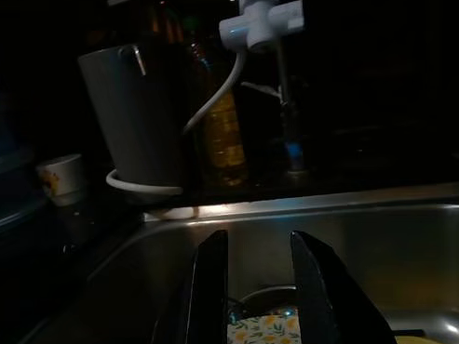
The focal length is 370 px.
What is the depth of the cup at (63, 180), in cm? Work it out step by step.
True size ≈ 7.4 cm
Endpoints: (43, 186), (83, 176)
Size in pixels = √((83 - 43)² + (186 - 176)²) = 41 px
Distance = focal length × true size / size in pixels = 370 × 7.4 / 41 = 66.8 cm
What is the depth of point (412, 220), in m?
0.48
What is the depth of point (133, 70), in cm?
54.2
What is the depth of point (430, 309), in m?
0.51
